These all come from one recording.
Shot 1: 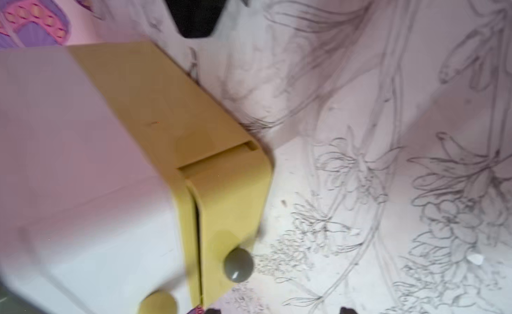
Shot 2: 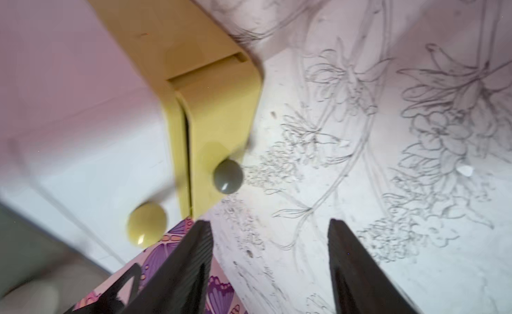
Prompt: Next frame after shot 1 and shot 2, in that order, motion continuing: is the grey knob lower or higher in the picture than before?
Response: Higher

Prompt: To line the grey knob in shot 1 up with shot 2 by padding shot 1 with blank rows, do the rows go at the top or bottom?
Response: Bottom

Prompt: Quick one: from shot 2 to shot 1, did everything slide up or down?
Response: Down

